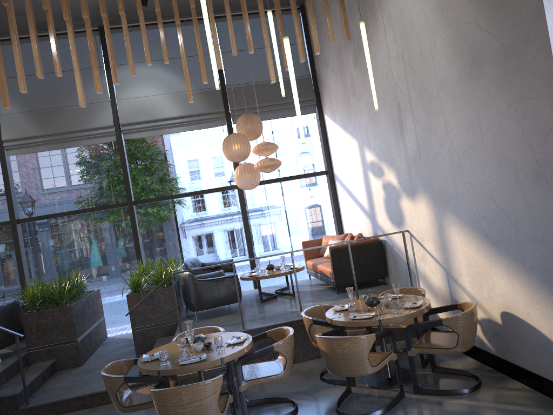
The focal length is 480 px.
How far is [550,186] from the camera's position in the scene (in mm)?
3634

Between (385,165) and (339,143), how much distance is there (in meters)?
2.10

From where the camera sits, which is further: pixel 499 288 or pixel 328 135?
pixel 328 135

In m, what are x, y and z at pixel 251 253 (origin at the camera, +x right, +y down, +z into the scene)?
(-0.47, 0.88, 9.20)

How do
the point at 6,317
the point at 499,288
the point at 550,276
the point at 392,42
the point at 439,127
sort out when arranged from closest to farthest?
the point at 550,276
the point at 499,288
the point at 439,127
the point at 392,42
the point at 6,317

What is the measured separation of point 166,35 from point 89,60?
1510 millimetres

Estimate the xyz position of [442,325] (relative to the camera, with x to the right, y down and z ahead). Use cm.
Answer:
(150, 106, 434)

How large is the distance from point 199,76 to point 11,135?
11.7 feet

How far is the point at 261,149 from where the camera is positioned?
26.9 feet

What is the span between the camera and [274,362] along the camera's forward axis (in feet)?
15.9

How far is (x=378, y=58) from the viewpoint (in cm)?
638

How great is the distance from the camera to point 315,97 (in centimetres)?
942

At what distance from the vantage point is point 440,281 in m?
5.69

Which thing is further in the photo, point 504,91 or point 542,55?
point 504,91

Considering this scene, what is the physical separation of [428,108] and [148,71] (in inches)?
228

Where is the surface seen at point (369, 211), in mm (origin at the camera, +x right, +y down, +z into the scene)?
(1502, 66, 7766)

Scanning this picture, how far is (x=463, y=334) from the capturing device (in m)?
4.31

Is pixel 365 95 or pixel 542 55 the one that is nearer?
pixel 542 55

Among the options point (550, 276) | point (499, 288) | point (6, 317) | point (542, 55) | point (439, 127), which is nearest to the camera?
point (542, 55)

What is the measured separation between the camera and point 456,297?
5358 millimetres

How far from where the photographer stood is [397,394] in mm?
4590

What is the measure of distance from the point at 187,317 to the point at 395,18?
5.15m

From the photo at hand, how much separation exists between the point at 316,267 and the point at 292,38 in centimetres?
455
